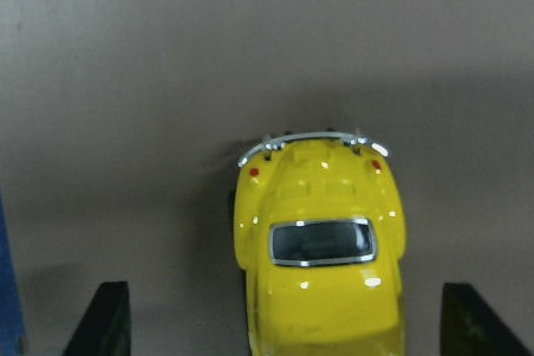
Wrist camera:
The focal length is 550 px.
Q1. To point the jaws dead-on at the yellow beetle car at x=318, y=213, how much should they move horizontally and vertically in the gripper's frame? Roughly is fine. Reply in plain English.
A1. 1 cm right and 3 cm up in the end effector's frame.

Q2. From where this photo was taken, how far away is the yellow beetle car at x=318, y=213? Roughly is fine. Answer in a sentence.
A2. I'd say 14 cm.

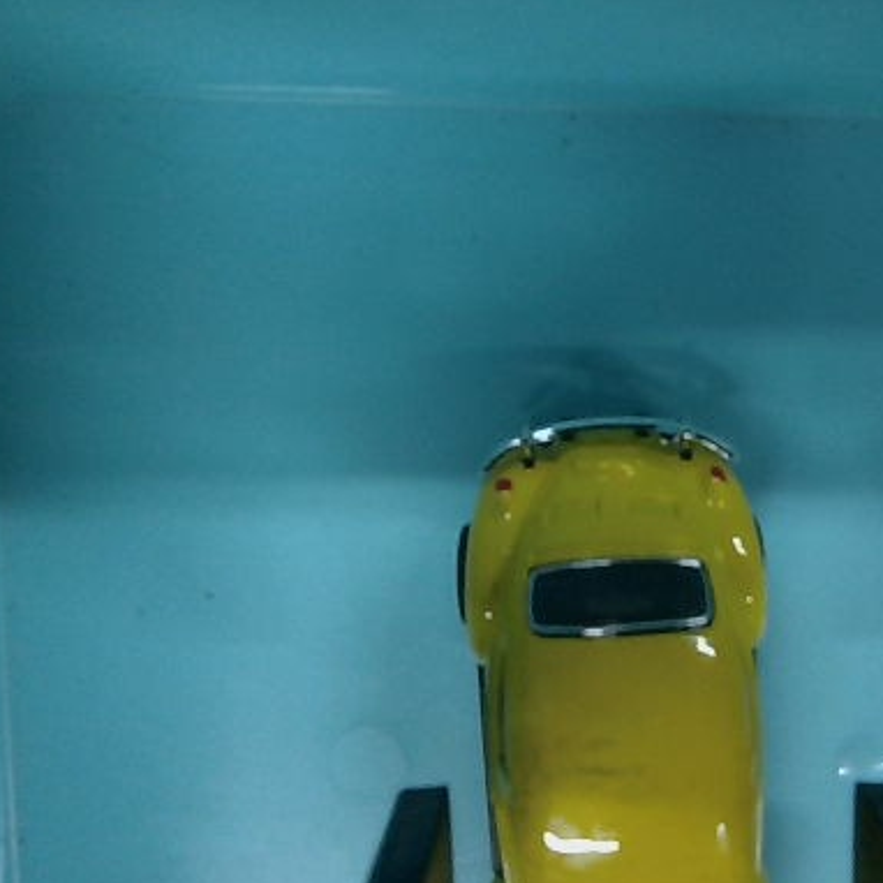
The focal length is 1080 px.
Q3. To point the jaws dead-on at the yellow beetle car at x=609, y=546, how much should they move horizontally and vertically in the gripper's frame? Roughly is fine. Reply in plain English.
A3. 1 cm left and 4 cm up in the end effector's frame.

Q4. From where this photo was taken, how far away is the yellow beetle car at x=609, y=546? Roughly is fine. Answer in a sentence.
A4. I'd say 16 cm.

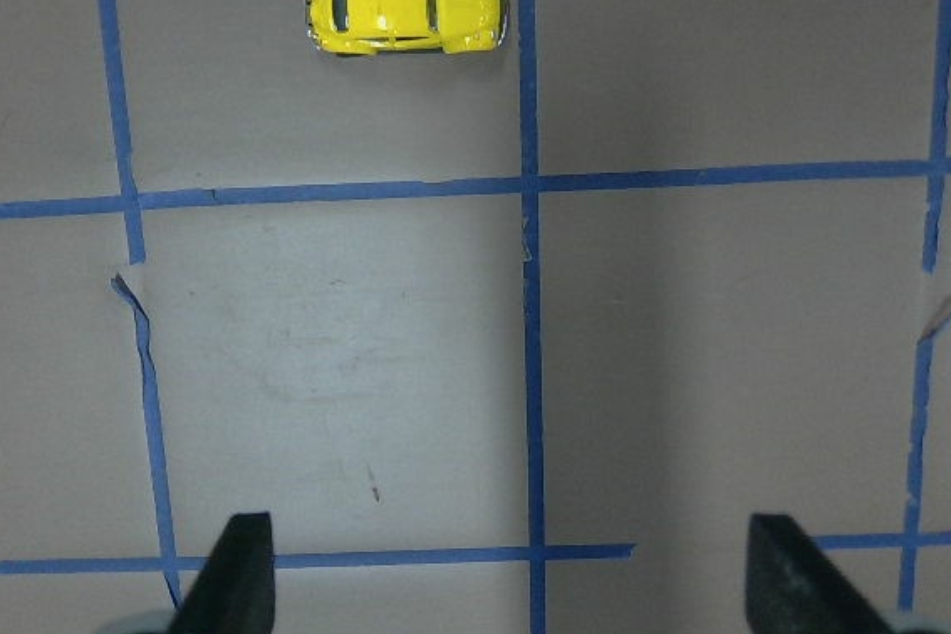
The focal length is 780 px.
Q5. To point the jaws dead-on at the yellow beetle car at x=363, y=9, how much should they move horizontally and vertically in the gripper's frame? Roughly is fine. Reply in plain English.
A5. 6 cm left and 16 cm up in the end effector's frame.

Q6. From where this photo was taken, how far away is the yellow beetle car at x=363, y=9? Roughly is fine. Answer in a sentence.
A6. I'd say 42 cm.

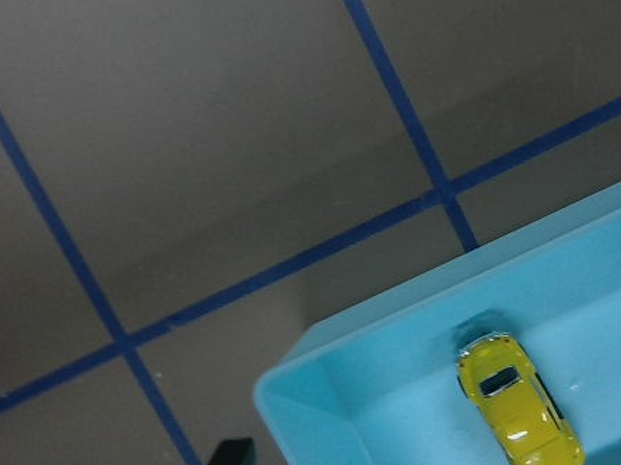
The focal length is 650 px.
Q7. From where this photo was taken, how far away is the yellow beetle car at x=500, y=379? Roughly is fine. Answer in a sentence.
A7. I'd say 41 cm.

